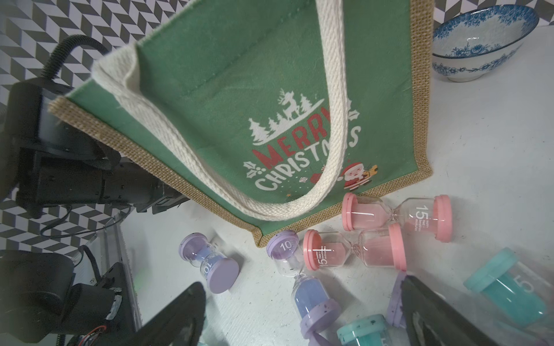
### How far are the tips of the gripper jaws from the purple hourglass near (x=299, y=278)?
About 13.6cm.

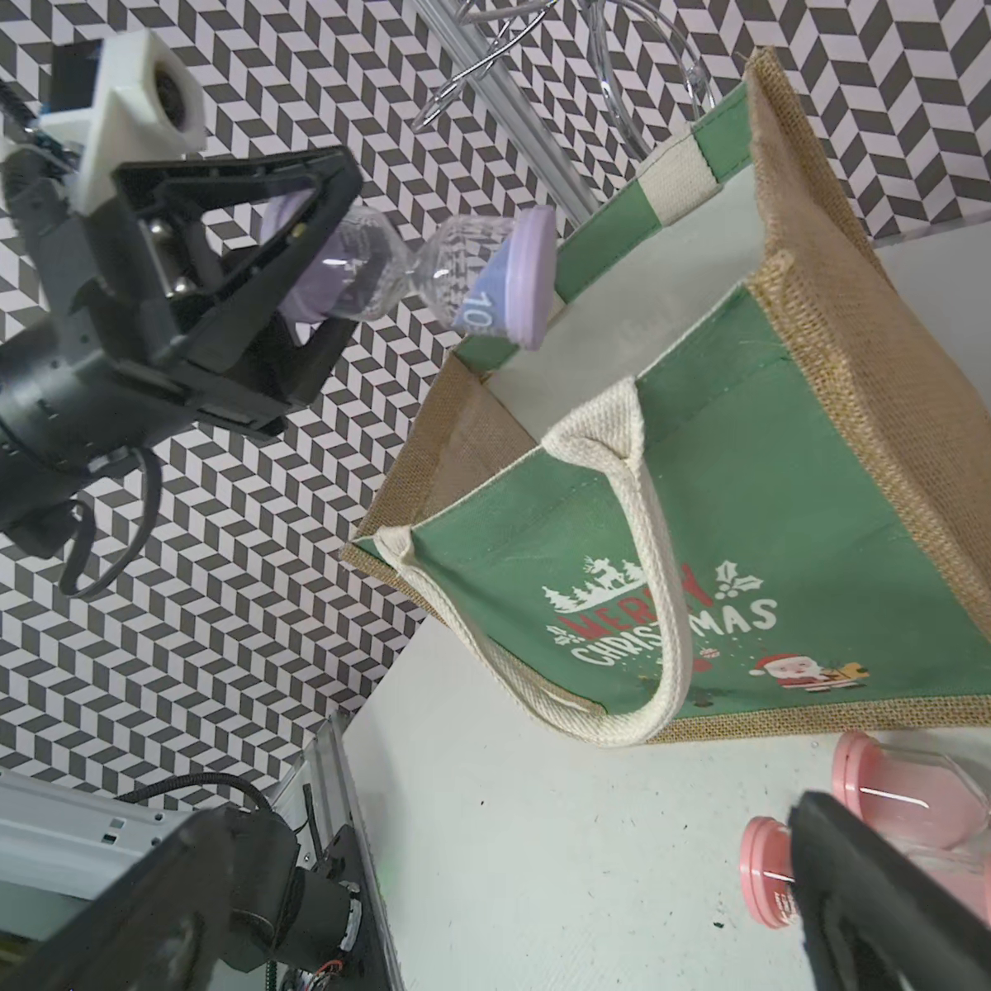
### How far are the tips of the gripper jaws from the canvas bag near (x=757, y=548)?
About 16.7cm.

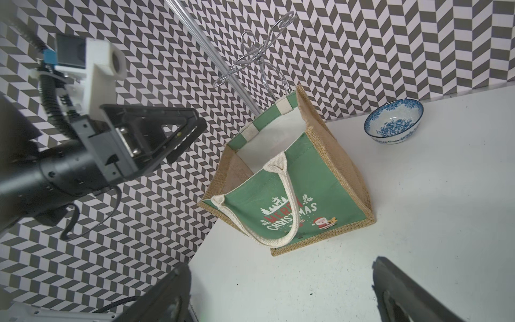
### How far are the tips of the gripper jaws from the canvas bag near (x=321, y=195)?
About 23.5cm.

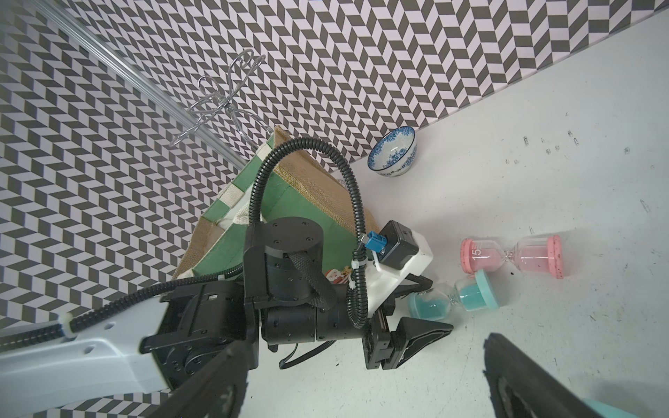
### How far are the tips of the gripper jaws from the teal hourglass near (x=467, y=289)?
About 22.4cm.

